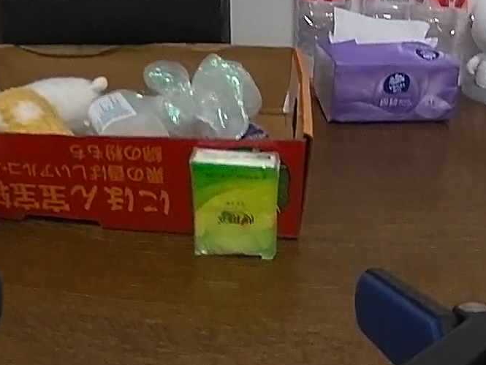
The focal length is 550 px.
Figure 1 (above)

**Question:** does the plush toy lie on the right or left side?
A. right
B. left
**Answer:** B

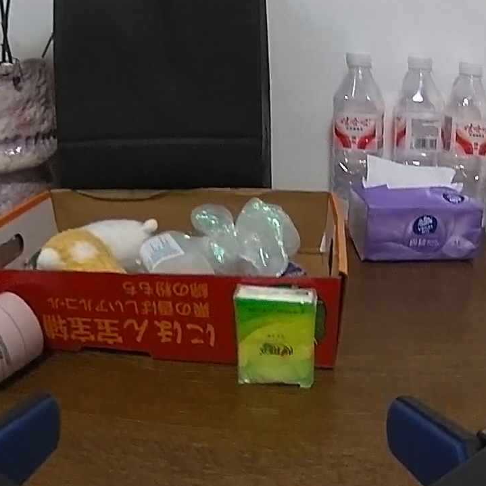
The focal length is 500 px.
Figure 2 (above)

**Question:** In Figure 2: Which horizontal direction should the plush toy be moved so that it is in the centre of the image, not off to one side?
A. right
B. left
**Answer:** A

